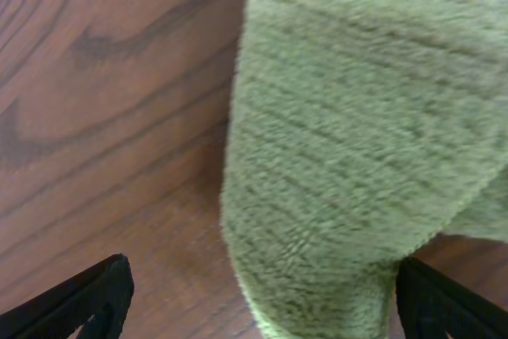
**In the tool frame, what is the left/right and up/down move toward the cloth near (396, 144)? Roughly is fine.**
Needs 4 centimetres to the right and 4 centimetres up to point at the cloth.

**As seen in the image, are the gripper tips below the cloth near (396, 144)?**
Yes.

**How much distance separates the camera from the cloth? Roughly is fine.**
About 8 centimetres from the camera.

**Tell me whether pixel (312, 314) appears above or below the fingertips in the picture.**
Pixel (312, 314) appears below the fingertips in the picture.

